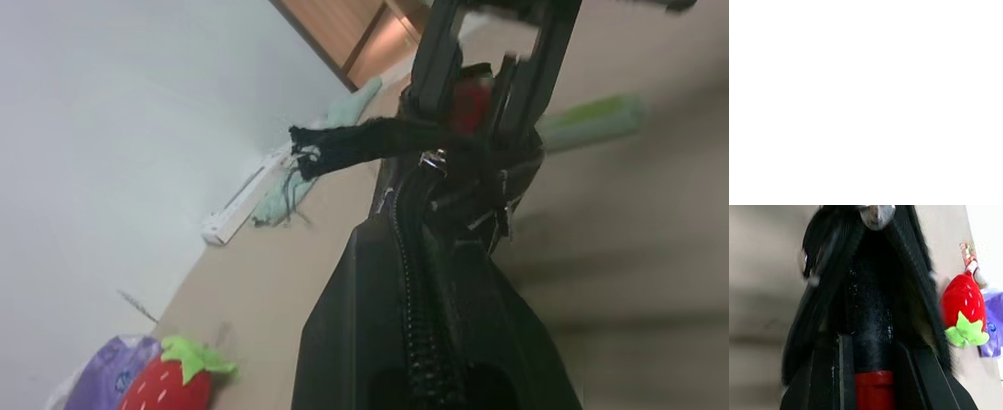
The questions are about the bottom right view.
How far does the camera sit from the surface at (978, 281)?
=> 59.6 centimeters from the camera.
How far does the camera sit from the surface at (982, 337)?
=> 39.0 centimeters from the camera.
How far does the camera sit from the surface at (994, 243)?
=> 64.5 centimeters from the camera.
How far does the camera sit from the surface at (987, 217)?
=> 65.9 centimeters from the camera.
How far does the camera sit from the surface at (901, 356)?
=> 8.0 centimeters from the camera.
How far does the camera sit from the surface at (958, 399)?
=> 6.5 centimeters from the camera.
